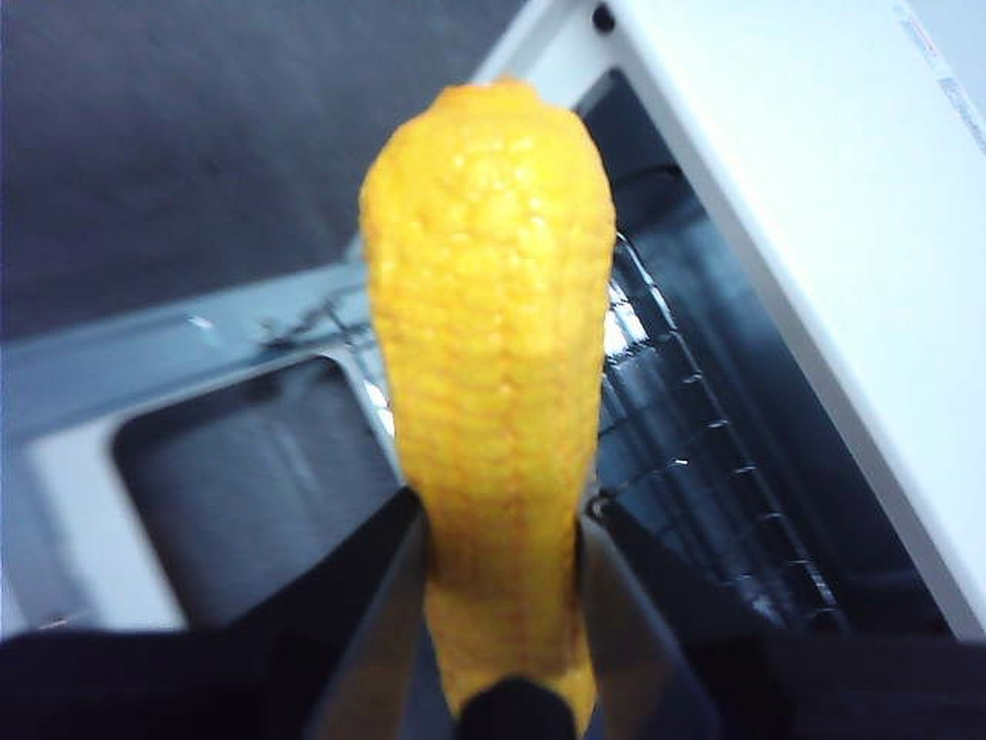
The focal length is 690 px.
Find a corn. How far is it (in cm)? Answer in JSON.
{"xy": [486, 341], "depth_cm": 9.6}
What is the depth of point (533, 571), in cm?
9.9
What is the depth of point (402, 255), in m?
0.096
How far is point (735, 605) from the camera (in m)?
0.083
